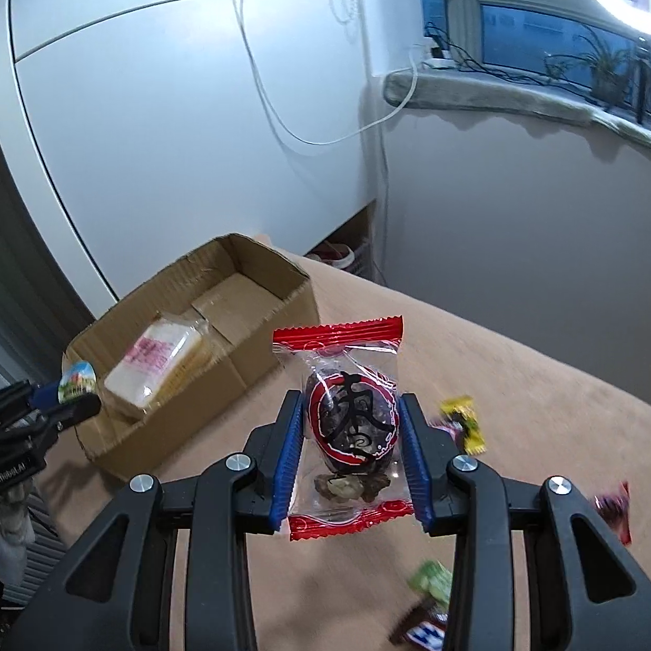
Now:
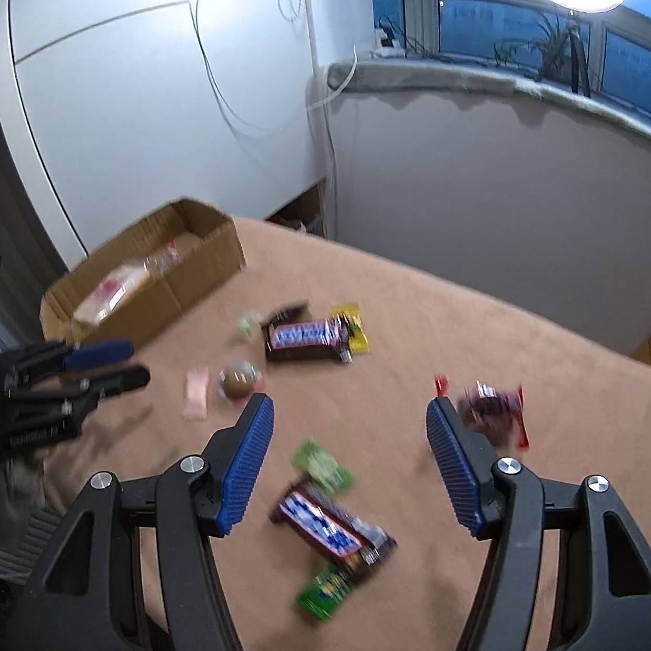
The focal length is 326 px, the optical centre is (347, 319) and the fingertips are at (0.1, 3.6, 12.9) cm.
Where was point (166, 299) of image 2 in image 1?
[230, 379]
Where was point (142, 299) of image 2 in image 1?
[203, 381]
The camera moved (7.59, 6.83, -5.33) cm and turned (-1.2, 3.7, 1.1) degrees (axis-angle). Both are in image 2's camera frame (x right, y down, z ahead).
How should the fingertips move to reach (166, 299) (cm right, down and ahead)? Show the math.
Same point in image 1: (230, 379)
Lens distortion: too large to triangulate
Depth ≈ 30.4 cm
Right of the camera ≈ -19.0 cm
Down from the camera ≈ -2.1 cm
Offset = (right, down, depth) - fingertips = (-19.0, -2.1, 30.4) - (0.1, 3.6, 12.9) = (-19.1, -5.7, 17.5) cm
If I closed now, would that point be between the fingertips? no
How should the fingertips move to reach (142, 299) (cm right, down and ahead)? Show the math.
Same point in image 1: (203, 381)
Lens distortion: too large to triangulate
Depth ≈ 27.7 cm
Right of the camera ≈ -20.3 cm
Down from the camera ≈ -2.0 cm
Offset = (right, down, depth) - fingertips = (-20.3, -2.0, 27.7) - (0.1, 3.6, 12.9) = (-20.4, -5.6, 14.8) cm
If I closed now, would that point be between the fingertips? no
